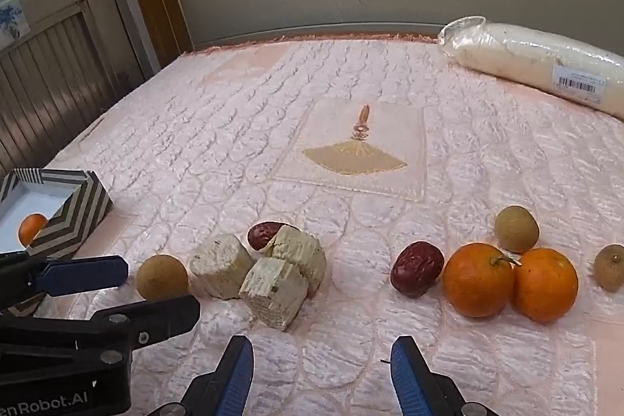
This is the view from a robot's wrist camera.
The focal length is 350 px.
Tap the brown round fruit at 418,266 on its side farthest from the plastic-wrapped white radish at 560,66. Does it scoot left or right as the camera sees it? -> right
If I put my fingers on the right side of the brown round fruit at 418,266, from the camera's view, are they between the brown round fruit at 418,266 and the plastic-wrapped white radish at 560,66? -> yes
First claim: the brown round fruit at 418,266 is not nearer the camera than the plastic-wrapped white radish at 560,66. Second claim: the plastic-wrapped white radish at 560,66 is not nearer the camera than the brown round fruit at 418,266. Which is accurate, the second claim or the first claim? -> the second claim
